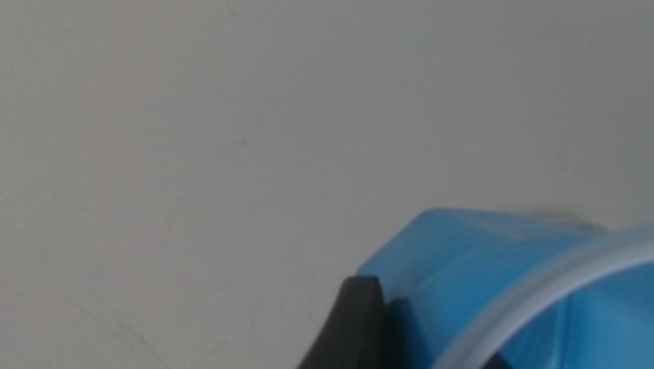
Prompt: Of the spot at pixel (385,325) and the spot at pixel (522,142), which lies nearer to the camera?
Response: the spot at pixel (385,325)

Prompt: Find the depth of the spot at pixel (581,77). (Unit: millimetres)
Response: 388 mm

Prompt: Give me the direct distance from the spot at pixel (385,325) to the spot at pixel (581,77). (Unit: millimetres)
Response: 315 mm

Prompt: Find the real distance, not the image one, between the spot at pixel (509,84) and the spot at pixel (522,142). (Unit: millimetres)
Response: 32 mm

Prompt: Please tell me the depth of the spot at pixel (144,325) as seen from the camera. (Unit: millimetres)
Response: 349 mm

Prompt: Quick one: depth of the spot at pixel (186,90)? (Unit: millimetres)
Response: 356 mm

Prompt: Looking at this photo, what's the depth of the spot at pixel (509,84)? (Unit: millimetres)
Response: 383 mm

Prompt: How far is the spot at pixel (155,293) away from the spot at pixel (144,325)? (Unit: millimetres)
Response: 15 mm

